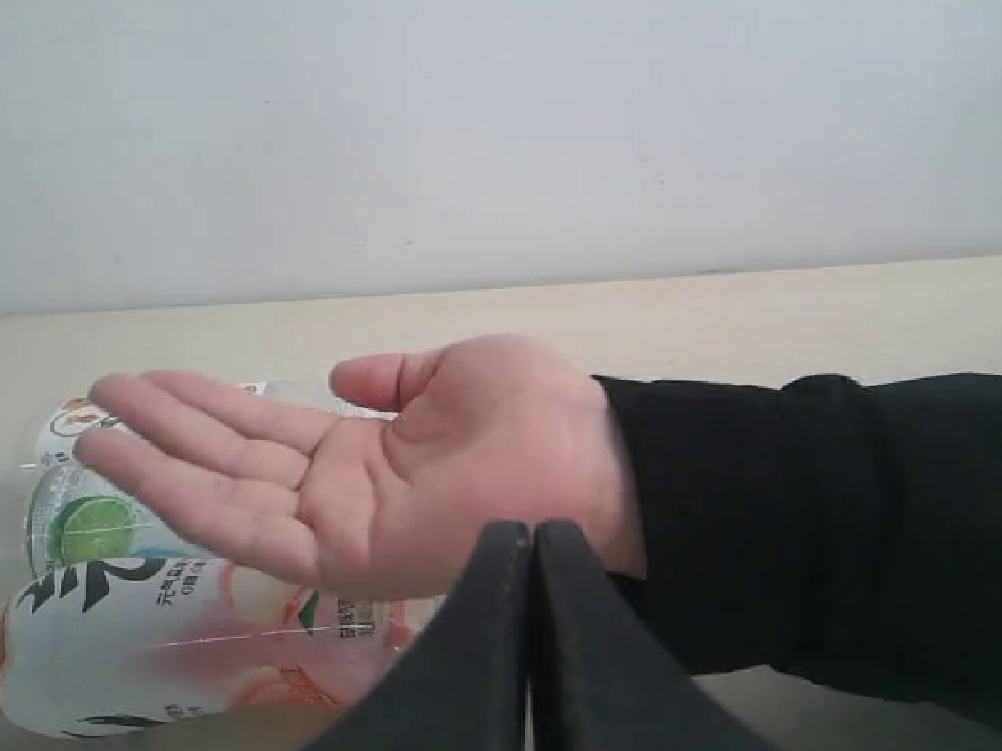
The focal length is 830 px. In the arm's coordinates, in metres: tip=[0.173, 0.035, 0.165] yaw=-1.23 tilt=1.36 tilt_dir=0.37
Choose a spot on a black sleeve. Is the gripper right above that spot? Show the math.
Black sleeve: pixel (831, 518)
Where the gripper would land: below the picture
Error right in the picture: about 0.069 m
Error up in the picture: about 0.070 m
Picture right, in the arm's axes = (cos(yaw), sin(yaw)) = (cos(-1.23), sin(-1.23)) = (0.334, -0.942)
Picture up, in the arm's axes = (-sin(yaw), cos(yaw)) = (0.942, 0.334)
Move = error right * picture right + error up * picture up = 0.069 * (0.334, -0.942) + 0.070 * (0.942, 0.334) = (0.089, -0.042) m
Goal = tip + move = (0.173, 0.035) + (0.089, -0.042) = (0.262, -0.007) m
Length of the move = sqrt(0.089^2 + (-0.042)^2) = 0.098 m
Lined up (within 0.02 m)? 0.098 >= 0.02, so no
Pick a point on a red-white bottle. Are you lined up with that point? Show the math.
Red-white bottle: pixel (145, 651)
Where the gripper would land: below the picture
Error right in the picture: about -0.157 m
Error up in the picture: about 0.117 m
Picture right, in the arm's axes = (cos(yaw), sin(yaw)) = (cos(-1.23), sin(-1.23)) = (0.334, -0.942)
Picture up, in the arm's axes = (-sin(yaw), cos(yaw)) = (0.942, 0.334)
Move = error right * picture right + error up * picture up = -0.157 * (0.334, -0.942) + 0.117 * (0.942, 0.334) = (0.058, 0.187) m
Goal = tip + move = (0.173, 0.035) + (0.058, 0.187) = (0.231, 0.222) m
Length of the move = sqrt(0.058^2 + 0.187^2) = 0.196 m
Lined up (within 0.02 m)? 0.196 >= 0.02, so no
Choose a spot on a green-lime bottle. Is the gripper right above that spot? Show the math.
Green-lime bottle: pixel (78, 525)
Where the gripper would land: below the picture
Error right in the picture: about -0.214 m
Error up in the picture: about 0.186 m
Picture right, in the arm's axes = (cos(yaw), sin(yaw)) = (cos(-1.23), sin(-1.23)) = (0.334, -0.942)
Picture up, in the arm's axes = (-sin(yaw), cos(yaw)) = (0.942, 0.334)
Move = error right * picture right + error up * picture up = -0.214 * (0.334, -0.942) + 0.186 * (0.942, 0.334) = (0.104, 0.264) m
Goal = tip + move = (0.173, 0.035) + (0.104, 0.264) = (0.277, 0.299) m
Length of the move = sqrt(0.104^2 + 0.264^2) = 0.284 m
Lined up (within 0.02 m)? 0.284 >= 0.02, so no
